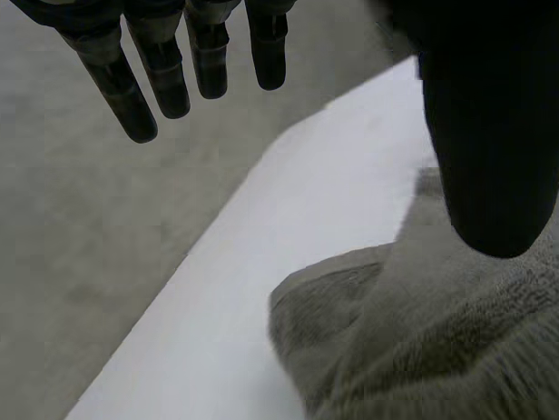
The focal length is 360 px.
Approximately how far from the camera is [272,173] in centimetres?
74.6

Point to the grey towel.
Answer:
(422, 357)

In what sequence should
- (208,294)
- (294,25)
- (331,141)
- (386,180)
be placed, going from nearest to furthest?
(386,180)
(208,294)
(331,141)
(294,25)

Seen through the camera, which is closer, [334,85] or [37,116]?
[37,116]

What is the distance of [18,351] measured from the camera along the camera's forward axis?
1.700ft

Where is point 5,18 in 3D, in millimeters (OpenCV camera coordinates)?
(-464, -324, 602)

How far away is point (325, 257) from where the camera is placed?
384mm

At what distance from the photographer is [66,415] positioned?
539 mm

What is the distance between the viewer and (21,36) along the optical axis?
611 millimetres

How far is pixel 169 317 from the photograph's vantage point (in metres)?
0.548

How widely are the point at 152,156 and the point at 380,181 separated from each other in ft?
1.608

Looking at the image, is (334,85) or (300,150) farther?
(334,85)

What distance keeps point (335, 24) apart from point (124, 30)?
851 mm

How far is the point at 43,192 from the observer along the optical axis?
1.913 ft

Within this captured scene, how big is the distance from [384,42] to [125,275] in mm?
1470

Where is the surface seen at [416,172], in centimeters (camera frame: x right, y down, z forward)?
(14.9, -4.1, 38.9)

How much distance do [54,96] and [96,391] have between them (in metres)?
0.500

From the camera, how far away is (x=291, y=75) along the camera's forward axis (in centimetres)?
108.8
